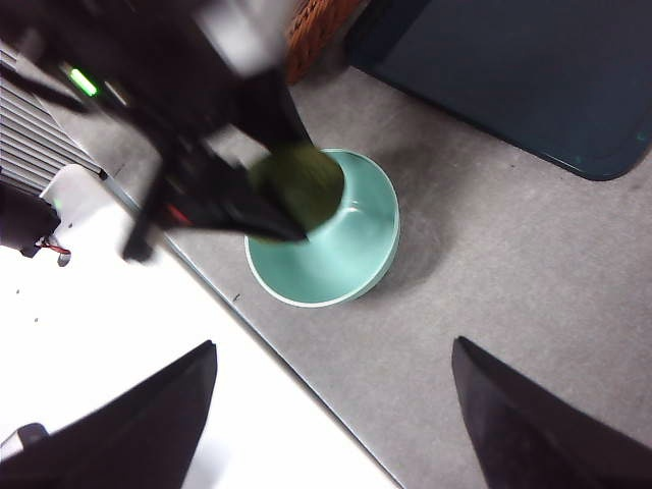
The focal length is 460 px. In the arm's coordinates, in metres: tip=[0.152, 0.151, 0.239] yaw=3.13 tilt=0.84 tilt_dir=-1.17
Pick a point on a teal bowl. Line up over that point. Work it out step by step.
Teal bowl: pixel (344, 257)
Going straight down, the gripper lands at: (465, 398)
Offset right in the picture: about -0.081 m
Offset up in the picture: about 0.107 m
Picture right, in the arm's axes = (cos(yaw), sin(yaw)) = (cos(3.13), sin(3.13)) = (-1.000, 0.012)
Picture up, in the arm's axes = (-sin(yaw), cos(yaw)) = (-0.012, -1.000)
Move = offset right * picture right + offset up * picture up = -0.081 * (-1.000, 0.012) + 0.107 * (-0.012, -1.000) = (0.080, -0.108) m
Target = tip + move = (0.152, 0.151) + (0.080, -0.108) = (0.232, 0.043) m
Distance to move = sqrt(0.080^2 + (-0.108)^2) = 0.134 m
Lined up before moving (within 0.02 m)? 0.134 >= 0.02, so no
